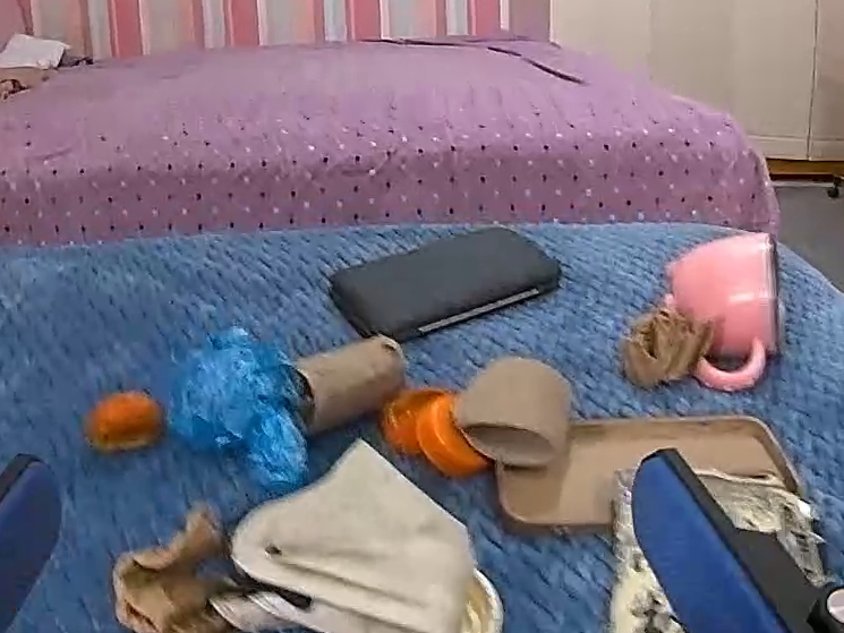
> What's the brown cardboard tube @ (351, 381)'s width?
0.035 meters
